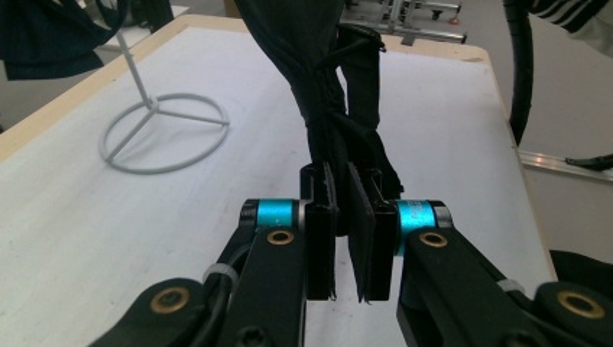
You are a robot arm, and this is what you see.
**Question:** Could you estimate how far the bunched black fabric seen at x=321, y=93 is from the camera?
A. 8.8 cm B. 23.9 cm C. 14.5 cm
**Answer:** A

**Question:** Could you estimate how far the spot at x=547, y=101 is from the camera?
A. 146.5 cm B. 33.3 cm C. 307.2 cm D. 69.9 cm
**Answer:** A

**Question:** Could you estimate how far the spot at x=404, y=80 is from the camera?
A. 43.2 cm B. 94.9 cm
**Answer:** A

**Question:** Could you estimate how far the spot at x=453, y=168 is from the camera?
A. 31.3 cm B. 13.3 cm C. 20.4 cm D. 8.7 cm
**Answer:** A

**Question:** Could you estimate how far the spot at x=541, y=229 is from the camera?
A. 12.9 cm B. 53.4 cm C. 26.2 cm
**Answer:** C

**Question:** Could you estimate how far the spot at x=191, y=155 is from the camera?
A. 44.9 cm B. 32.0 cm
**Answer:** B

